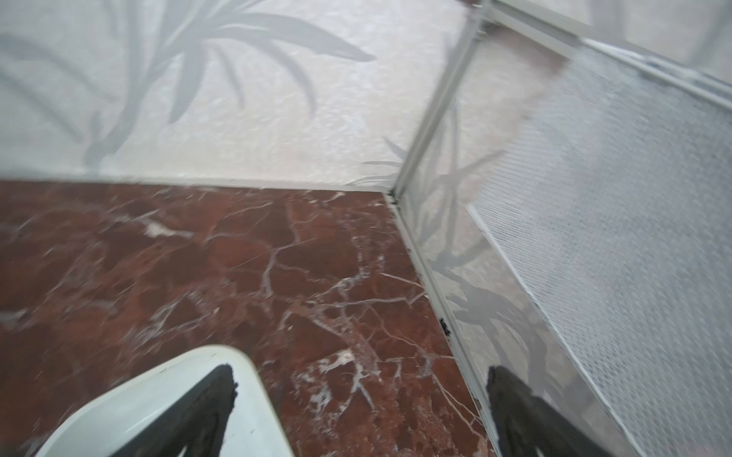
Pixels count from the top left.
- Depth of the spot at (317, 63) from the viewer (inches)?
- around 16.9 in
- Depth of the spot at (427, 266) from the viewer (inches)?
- around 22.2 in
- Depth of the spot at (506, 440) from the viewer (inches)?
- around 3.2 in
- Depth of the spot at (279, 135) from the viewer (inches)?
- around 19.7 in
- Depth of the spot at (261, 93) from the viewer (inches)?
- around 17.3 in
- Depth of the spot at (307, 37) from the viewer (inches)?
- around 15.8 in
